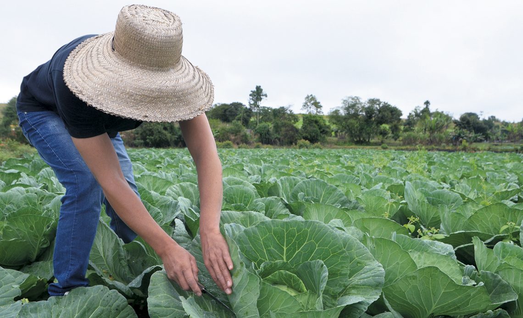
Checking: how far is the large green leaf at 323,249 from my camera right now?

Approximately 1.4 m.

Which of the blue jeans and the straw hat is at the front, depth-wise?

The straw hat.

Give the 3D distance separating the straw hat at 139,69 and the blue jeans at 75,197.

Approximately 0.6 m.

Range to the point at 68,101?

Approximately 1.5 m.

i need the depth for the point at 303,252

Approximately 1.4 m.

